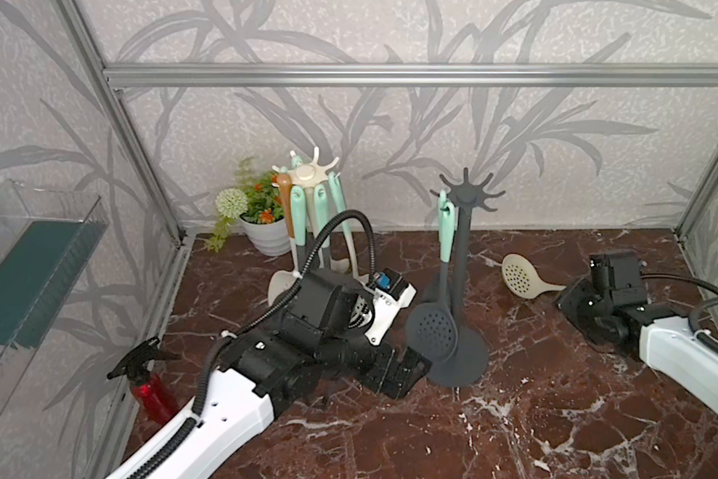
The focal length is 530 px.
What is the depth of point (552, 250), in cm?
119.5
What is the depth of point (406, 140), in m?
1.096
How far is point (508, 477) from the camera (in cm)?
87.5
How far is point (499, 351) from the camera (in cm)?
103.2
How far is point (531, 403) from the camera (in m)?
0.962
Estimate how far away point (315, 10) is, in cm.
89.7
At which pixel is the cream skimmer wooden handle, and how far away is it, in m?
(285, 180), 0.727 m
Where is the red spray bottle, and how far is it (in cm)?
(136, 366), 83.4 cm
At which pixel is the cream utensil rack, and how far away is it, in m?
(311, 174), 0.743 m
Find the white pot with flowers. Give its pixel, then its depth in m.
(260, 216), 1.097 m
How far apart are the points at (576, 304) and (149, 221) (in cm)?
91.3
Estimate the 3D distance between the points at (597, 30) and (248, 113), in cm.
65.6
